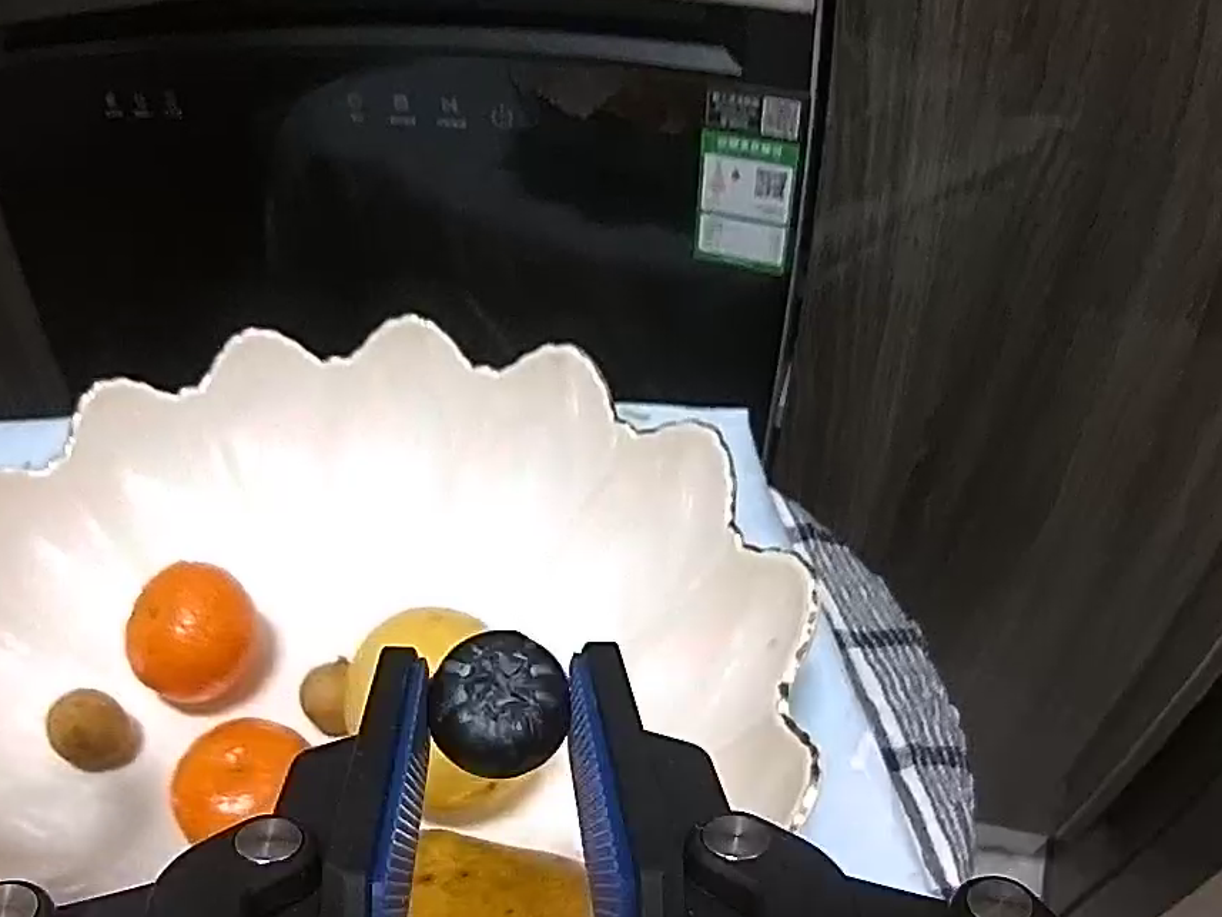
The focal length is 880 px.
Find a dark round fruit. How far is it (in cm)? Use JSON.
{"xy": [501, 690], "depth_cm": 11.6}
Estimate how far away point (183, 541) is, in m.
0.316
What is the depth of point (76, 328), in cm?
66.4
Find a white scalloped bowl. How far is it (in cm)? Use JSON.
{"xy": [367, 484], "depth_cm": 32.7}
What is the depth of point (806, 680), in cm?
26.7
